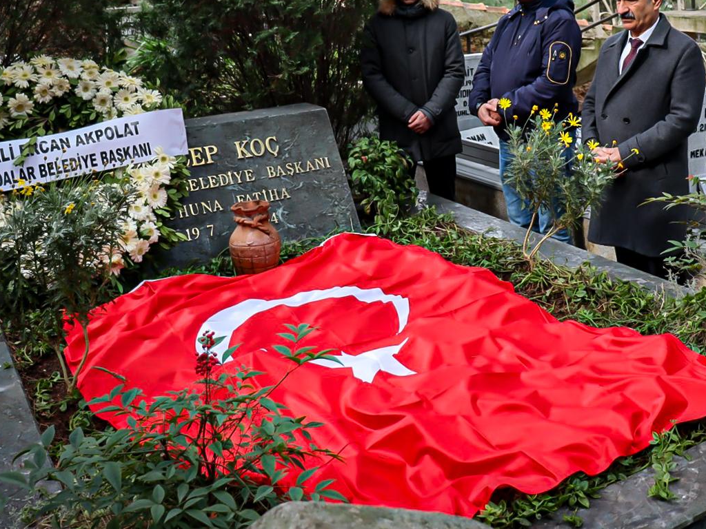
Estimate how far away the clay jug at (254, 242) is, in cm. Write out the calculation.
Opposite edges: (254, 200), (254, 274)
Physical size ≈ 37.4 cm
Size in pixels = 274 − 200 = 74 px
Focal length ≈ 960 px
Distance = focal length × physical size ÷ size in pixels = 960 × 37.4 ÷ 74 = 485.2 cm
